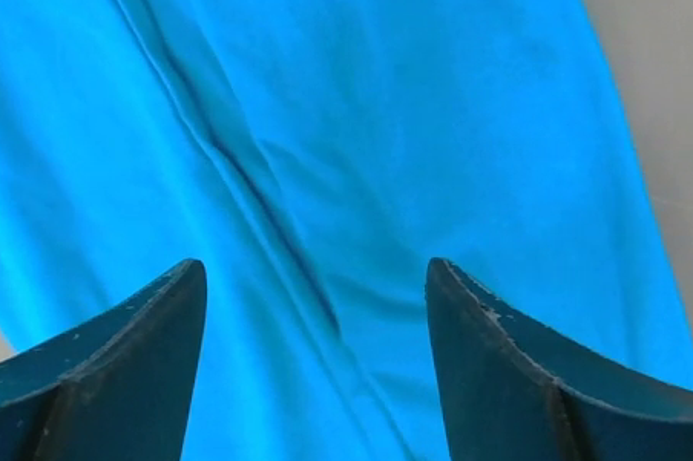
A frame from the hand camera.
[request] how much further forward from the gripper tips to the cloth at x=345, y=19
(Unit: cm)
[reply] Something like 7.2 cm.
